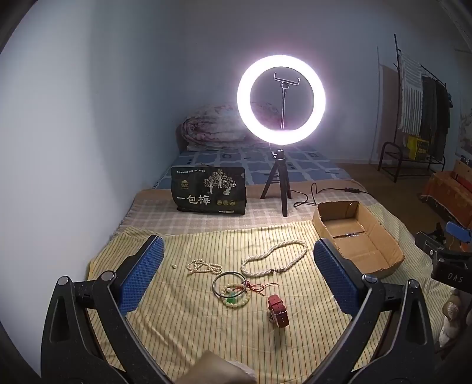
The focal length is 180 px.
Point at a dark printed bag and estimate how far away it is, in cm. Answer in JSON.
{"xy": [209, 192], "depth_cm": 54.2}
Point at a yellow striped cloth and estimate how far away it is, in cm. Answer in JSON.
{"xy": [183, 318], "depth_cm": 25.9}
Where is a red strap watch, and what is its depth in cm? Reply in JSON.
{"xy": [278, 307], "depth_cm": 23.5}
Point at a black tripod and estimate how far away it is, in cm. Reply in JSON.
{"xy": [280, 169], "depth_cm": 53.6}
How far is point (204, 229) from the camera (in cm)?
49.6
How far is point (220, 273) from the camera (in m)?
0.361
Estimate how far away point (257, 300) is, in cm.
29.7
